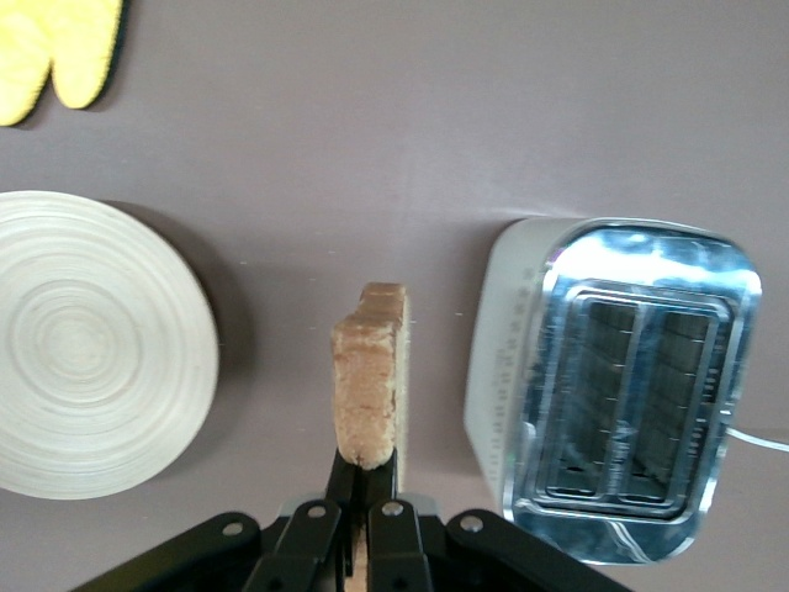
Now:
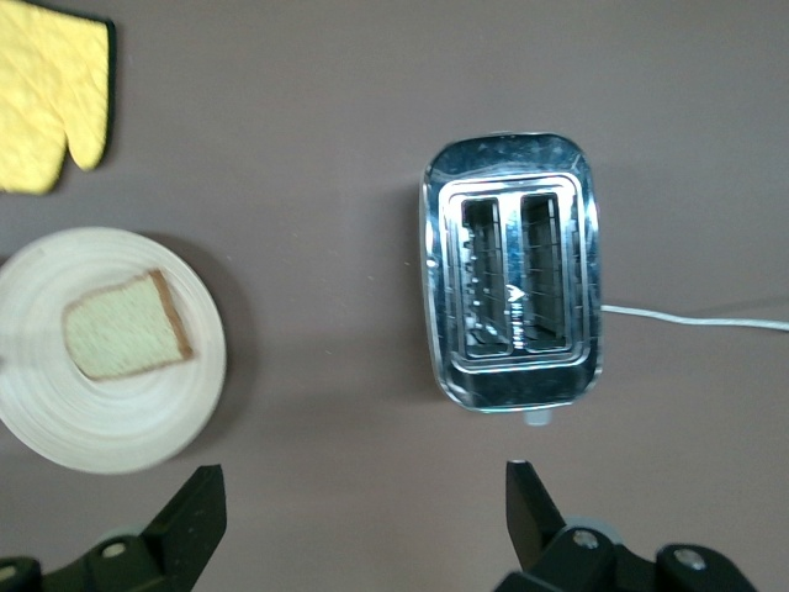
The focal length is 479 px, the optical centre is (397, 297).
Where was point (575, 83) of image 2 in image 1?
[704, 145]
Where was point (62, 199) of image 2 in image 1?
[32, 137]
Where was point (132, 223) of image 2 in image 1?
[123, 191]
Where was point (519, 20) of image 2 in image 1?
[662, 52]
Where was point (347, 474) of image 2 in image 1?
hidden
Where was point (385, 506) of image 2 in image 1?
hidden
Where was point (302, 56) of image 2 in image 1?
[388, 27]
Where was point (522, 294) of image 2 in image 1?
[632, 431]
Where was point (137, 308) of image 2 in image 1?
[112, 302]
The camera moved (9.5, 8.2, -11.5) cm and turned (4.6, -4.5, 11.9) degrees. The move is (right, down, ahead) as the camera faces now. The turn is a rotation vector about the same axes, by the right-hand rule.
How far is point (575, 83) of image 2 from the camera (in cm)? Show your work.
In image 1: (704, 145)
Lens distortion: small
Corrected for the turn = (704, 145) rotated by (-4.6, 4.5, -11.9) degrees = (714, 115)
Shift in x = 714 − 575 = 139 px
Pixels from centre = 714 − 397 = 317 px
Depth = (focal length × move right − pixels from centre × move ahead) ÷ shift = (479 × 9.5 − 317 × (-11.5)) ÷ 139 = (4550.5 − (-3645.5)) ÷ 139 = 8196 ÷ 139 = 59.0 cm
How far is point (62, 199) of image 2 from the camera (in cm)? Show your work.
In image 1: (32, 137)
Lens distortion: small
Corrected for the turn = (32, 137) rotated by (-4.6, 4.5, -11.9) degrees = (74, 255)
Shift in y = 255 − 199 = 56 px
Pixels from centre = 255 − 297 = -42 px
Depth = (focal length × move down − pixels from centre × move ahead) ÷ shift = (479 × 8.2 − (-42) × (-11.5)) ÷ 56 = (3927.8 − 483) ÷ 56 = 3444.8 ÷ 56 = 61.5 cm
